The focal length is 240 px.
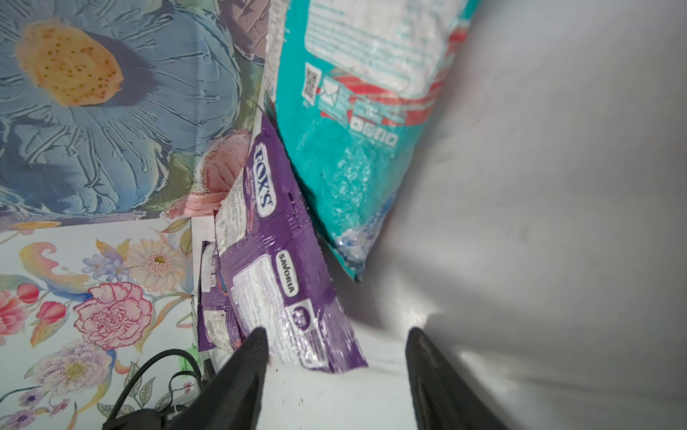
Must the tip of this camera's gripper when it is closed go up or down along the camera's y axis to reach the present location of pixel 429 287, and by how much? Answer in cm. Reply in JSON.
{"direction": "up", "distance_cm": 2.0}

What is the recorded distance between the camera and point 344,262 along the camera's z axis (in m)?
0.10

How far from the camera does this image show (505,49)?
0.07 metres

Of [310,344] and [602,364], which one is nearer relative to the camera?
[602,364]

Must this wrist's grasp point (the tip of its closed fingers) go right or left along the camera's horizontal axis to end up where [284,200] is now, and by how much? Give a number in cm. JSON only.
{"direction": "left", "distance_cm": 2.5}

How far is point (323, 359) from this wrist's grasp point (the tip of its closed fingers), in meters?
0.02

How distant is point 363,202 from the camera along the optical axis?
3.48 inches

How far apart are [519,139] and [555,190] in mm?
16

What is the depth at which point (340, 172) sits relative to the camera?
91mm

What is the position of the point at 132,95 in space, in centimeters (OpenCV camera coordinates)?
(-12.6, -6.3, 14.9)

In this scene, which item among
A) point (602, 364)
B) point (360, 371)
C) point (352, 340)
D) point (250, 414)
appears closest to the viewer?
point (602, 364)

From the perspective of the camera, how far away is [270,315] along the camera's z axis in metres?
0.14

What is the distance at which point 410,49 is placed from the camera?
0.210ft

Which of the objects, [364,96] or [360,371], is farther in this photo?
[360,371]

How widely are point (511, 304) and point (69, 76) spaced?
8.86 inches

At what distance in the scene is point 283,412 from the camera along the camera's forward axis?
20.5 cm

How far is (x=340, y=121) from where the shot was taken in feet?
0.28

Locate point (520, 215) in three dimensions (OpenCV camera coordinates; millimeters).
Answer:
(54, 3, 69)

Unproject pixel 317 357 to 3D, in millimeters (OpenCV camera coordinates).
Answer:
(-8, 67, 113)

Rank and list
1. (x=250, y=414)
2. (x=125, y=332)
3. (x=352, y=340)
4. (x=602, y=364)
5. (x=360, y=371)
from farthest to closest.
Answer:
(x=125, y=332)
(x=360, y=371)
(x=352, y=340)
(x=250, y=414)
(x=602, y=364)

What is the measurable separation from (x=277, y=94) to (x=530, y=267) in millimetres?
119

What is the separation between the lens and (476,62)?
2.97 inches

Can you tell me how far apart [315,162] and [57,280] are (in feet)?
2.26

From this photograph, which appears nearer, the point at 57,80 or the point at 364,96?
the point at 364,96

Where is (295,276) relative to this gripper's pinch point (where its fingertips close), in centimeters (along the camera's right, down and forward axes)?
(-1.9, -1.6, 2.7)

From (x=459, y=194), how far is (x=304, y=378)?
16.6 centimetres

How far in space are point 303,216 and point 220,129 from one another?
128mm
